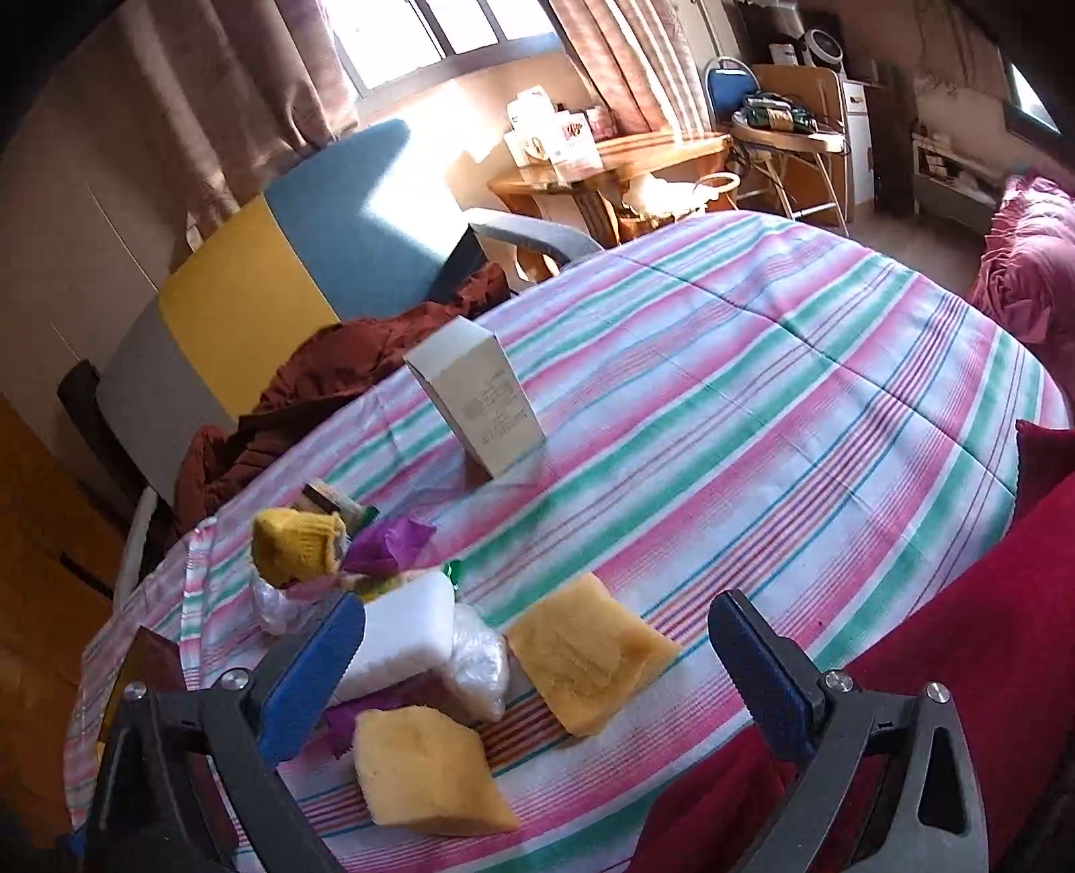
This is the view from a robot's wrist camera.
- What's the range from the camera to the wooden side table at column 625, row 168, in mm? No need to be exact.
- 702 mm
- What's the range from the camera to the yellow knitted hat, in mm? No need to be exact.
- 215 mm
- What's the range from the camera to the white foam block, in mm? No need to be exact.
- 180 mm
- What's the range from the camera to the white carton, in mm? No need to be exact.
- 256 mm
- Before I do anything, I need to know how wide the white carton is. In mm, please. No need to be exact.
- 54 mm
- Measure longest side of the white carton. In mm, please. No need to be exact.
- 108 mm
